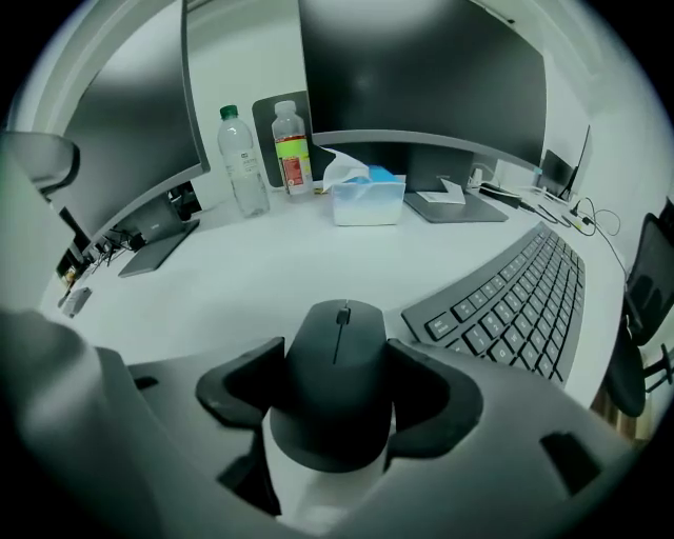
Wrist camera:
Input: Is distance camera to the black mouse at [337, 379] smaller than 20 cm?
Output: Yes.
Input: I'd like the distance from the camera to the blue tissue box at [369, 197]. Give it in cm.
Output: Close to 20.5 cm.
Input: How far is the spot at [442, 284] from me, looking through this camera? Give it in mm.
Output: The camera is 141 mm from the spot at [442, 284].
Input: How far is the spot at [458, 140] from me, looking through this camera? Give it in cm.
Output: Depth: 18.2 cm.
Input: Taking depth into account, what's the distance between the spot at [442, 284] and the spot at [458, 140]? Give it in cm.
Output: Close to 24.4 cm.
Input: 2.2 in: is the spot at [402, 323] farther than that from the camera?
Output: Yes.
